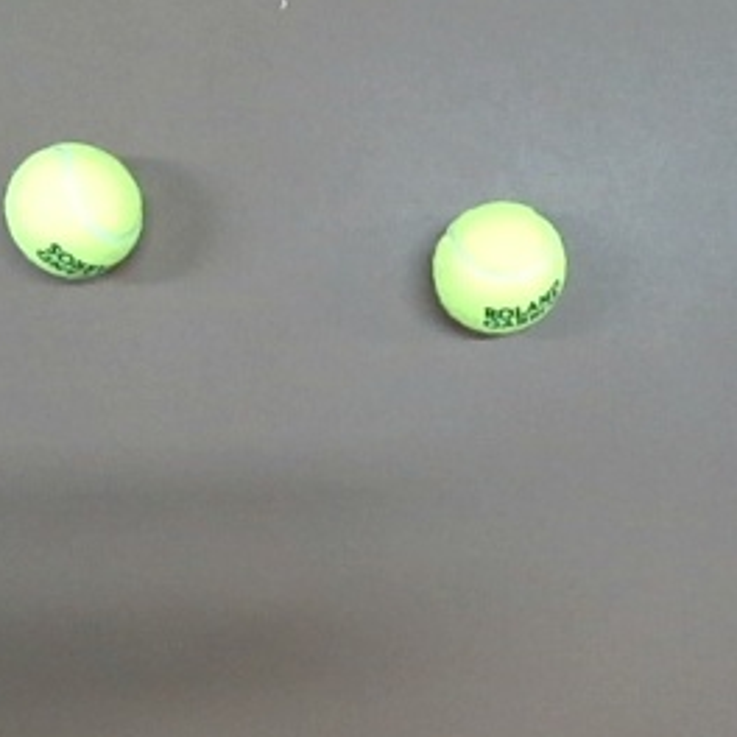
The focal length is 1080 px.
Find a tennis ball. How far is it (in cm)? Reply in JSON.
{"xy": [71, 191], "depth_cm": 53.6}
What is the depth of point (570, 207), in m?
0.591
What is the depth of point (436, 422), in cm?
61.0
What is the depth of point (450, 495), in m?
0.616
